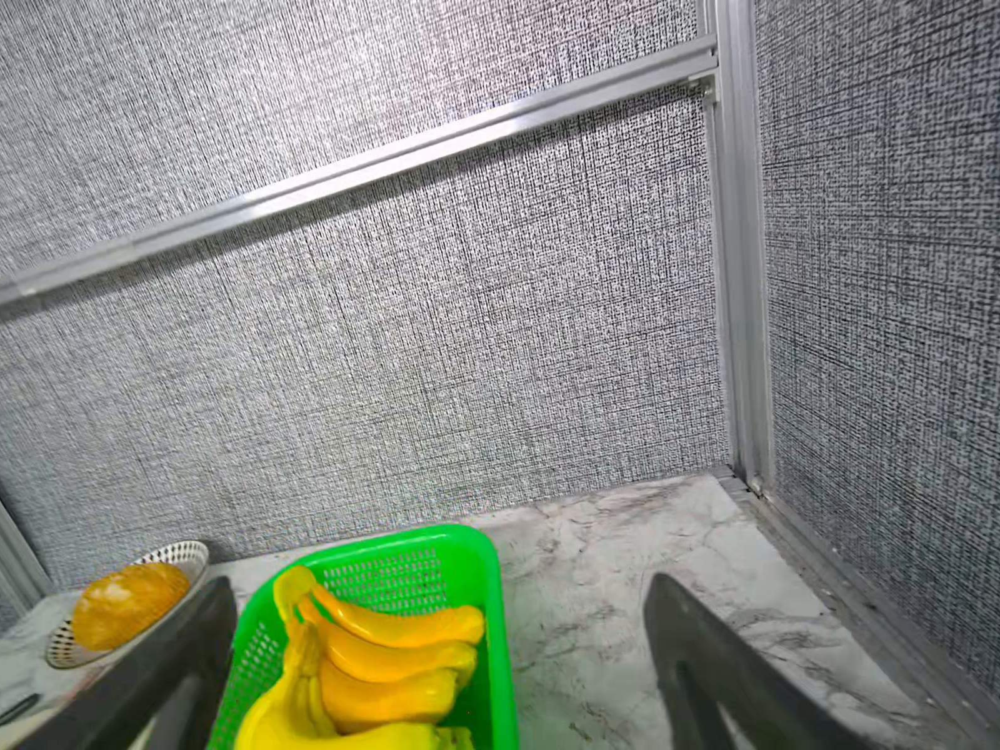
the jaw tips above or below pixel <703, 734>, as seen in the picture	above
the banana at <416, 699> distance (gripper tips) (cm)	30
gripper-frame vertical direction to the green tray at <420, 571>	down
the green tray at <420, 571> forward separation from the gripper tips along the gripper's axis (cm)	25
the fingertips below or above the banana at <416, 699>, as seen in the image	above
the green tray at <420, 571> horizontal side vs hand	left
